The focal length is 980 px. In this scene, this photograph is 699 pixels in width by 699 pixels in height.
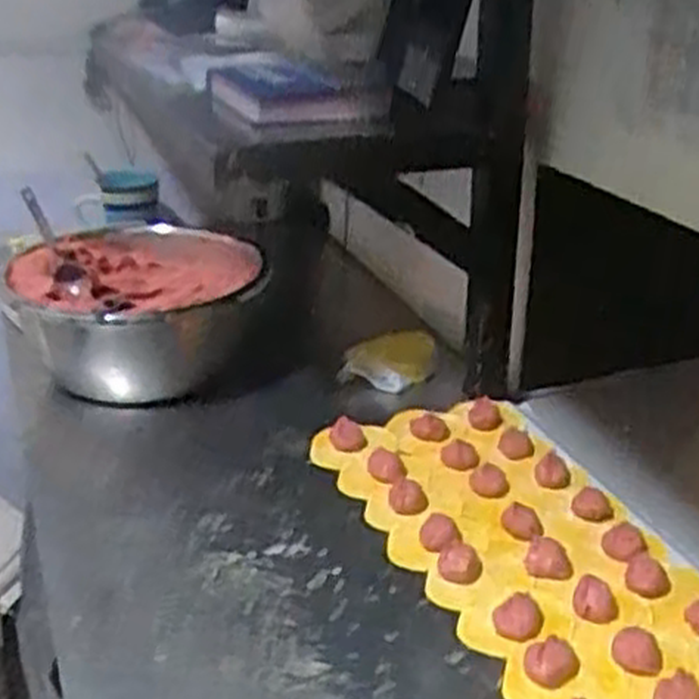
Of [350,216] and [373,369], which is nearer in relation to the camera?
[373,369]

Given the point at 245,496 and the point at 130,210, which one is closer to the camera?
the point at 245,496

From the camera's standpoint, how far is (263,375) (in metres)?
1.063

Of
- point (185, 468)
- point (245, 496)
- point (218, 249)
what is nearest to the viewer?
point (245, 496)

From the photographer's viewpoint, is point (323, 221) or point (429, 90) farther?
point (323, 221)

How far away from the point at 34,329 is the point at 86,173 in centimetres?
43.9

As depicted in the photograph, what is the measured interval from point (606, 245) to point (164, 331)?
474 millimetres

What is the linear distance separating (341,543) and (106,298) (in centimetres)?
41.8

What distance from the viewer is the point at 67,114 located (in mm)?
1398

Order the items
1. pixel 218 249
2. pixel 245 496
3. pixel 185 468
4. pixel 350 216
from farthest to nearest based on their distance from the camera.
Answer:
pixel 350 216 > pixel 218 249 > pixel 185 468 > pixel 245 496

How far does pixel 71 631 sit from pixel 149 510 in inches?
11.35

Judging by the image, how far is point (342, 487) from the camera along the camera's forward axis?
90.3 centimetres

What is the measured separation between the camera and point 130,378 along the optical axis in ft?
3.435

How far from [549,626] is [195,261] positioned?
2.017 ft

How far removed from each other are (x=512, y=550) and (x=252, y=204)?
95.1cm

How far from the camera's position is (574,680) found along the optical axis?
66.4cm

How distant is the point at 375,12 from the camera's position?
3.909 ft

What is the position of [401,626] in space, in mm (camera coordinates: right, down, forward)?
(39, 208, 731)

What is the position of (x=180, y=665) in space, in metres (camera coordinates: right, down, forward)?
(-0.119, 0.222, 0.687)

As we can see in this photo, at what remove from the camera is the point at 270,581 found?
30.54 inches

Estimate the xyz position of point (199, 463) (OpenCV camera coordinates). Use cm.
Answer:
(-15.2, 11.7, 100.8)

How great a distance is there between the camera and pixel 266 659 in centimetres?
69.7

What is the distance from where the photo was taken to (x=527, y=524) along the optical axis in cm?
82.6
